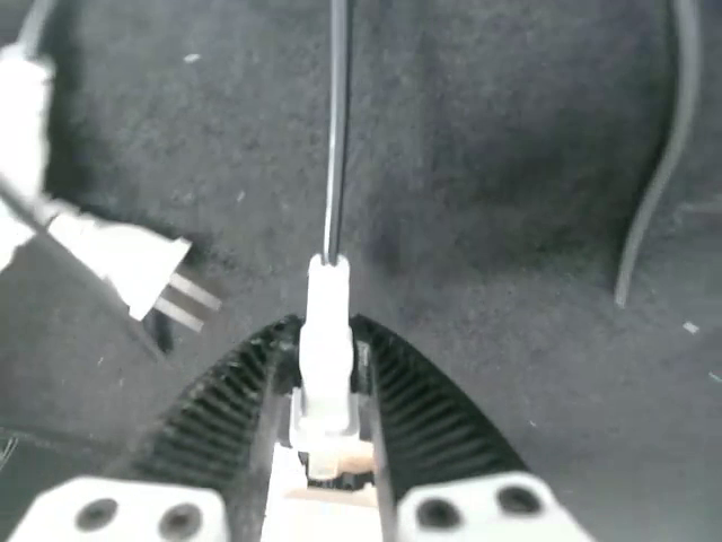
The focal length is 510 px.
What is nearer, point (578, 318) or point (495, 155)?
point (495, 155)

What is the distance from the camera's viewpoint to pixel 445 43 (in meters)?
0.093

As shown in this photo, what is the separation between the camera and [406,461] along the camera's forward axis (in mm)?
88

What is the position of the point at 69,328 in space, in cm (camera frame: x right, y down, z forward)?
(-9.3, 1.7, 15.6)

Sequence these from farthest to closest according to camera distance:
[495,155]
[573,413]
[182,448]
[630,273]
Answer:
1. [573,413]
2. [630,273]
3. [495,155]
4. [182,448]

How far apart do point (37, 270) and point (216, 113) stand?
0.076 meters

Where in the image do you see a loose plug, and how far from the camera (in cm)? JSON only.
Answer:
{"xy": [135, 267], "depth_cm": 12.6}

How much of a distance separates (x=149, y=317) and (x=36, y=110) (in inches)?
2.69

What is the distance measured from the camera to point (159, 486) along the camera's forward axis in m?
0.079

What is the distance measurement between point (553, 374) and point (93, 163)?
0.139 m

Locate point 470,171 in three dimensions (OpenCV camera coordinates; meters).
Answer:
(0.022, -0.022, 0.111)

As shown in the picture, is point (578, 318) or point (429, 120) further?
point (578, 318)

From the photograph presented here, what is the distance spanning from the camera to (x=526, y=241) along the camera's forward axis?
12.4cm

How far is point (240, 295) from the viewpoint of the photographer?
0.466 feet

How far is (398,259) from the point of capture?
0.130 m

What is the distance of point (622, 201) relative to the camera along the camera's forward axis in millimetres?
115

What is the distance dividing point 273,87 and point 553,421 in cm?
14.2

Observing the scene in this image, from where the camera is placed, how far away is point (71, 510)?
0.073 m

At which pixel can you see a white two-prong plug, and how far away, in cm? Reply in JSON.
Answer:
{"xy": [327, 339], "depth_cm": 11.8}
